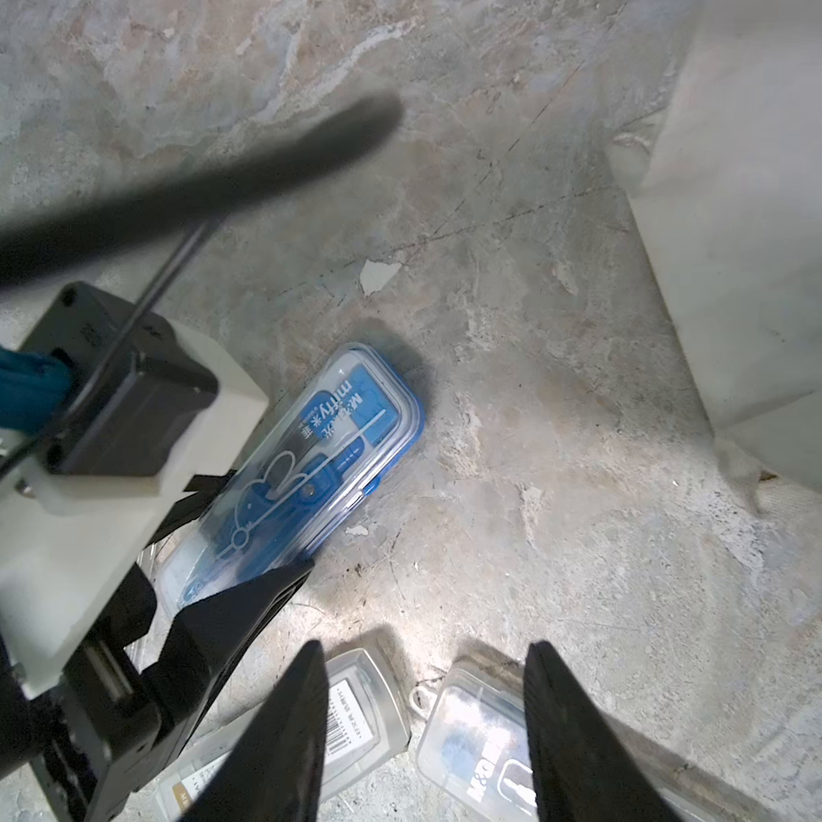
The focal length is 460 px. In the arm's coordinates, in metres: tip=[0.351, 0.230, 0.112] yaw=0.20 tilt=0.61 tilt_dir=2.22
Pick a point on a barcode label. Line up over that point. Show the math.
Barcode label: at (349, 729)
Going straight down, the gripper lands at: (489, 554)
Gap right in the image: about -0.063 m
Gap up in the image: about -0.076 m
Image right, in the arm's axes = (cos(yaw), sin(yaw)) = (cos(0.20), sin(0.20)) = (0.980, 0.199)
Image up, in the arm's axes = (-sin(yaw), cos(yaw)) = (-0.199, 0.980)
Move = gap right * image right + gap up * image up = -0.063 * (0.980, 0.199) + (-0.076) * (-0.199, 0.980) = (-0.047, -0.087) m
Goal = tip + move = (0.351, 0.230) + (-0.047, -0.087) = (0.304, 0.143) m
Length of the move = sqrt((-0.047)^2 + (-0.087)^2) = 0.099 m
Lined up before the move (within 0.02 m)? 0.099 >= 0.02, so no
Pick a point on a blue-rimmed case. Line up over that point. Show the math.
Blue-rimmed case: at (353, 423)
Going straight down, the gripper lands at: (489, 554)
Gap right in the image: about -0.057 m
Gap up in the image: about 0.051 m
Image right, in the arm's axes = (cos(yaw), sin(yaw)) = (cos(0.20), sin(0.20)) = (0.980, 0.199)
Image up, in the arm's axes = (-sin(yaw), cos(yaw)) = (-0.199, 0.980)
Move = gap right * image right + gap up * image up = -0.057 * (0.980, 0.199) + 0.051 * (-0.199, 0.980) = (-0.066, 0.039) m
Goal = tip + move = (0.351, 0.230) + (-0.066, 0.039) = (0.285, 0.269) m
Length of the move = sqrt((-0.066)^2 + 0.039^2) = 0.077 m
Lined up before the move (within 0.02 m)? 0.077 >= 0.02, so no
